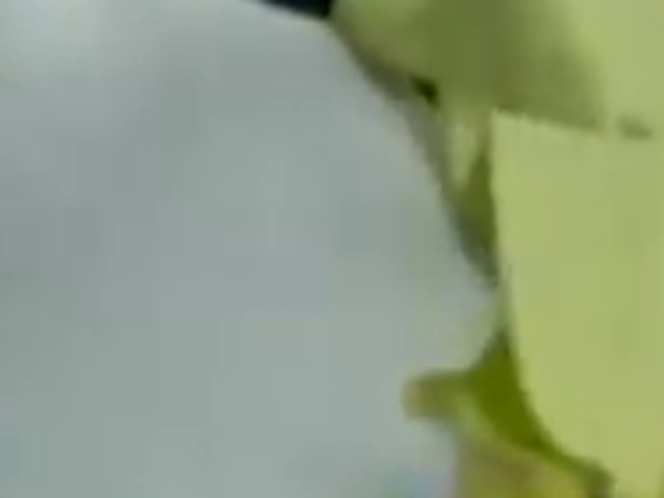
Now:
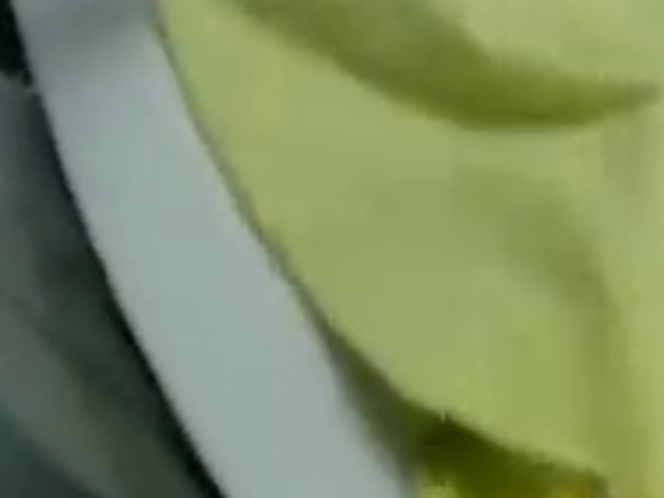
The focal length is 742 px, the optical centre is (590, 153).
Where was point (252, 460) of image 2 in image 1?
out of view
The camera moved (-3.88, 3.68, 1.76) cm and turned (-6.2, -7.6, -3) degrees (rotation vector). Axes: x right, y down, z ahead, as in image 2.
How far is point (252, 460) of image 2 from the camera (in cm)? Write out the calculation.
In image 1: out of view, so can't triangulate
Depth ≈ 16.7 cm
